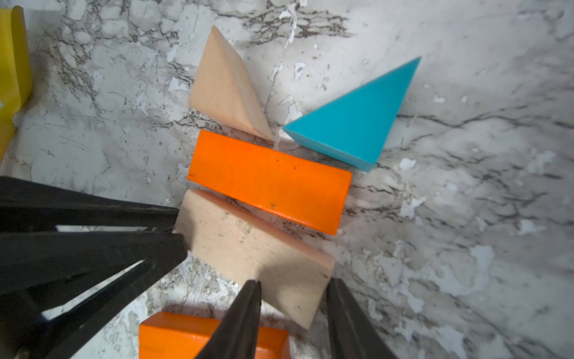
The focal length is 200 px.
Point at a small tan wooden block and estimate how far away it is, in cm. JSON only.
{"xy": [240, 244], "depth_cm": 9.4}
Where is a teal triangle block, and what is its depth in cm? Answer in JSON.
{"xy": [345, 129], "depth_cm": 7.7}
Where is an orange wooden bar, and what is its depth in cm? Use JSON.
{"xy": [297, 188], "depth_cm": 9.3}
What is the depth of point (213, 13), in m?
0.135
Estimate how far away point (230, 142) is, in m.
0.106
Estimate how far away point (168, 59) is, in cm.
14.3
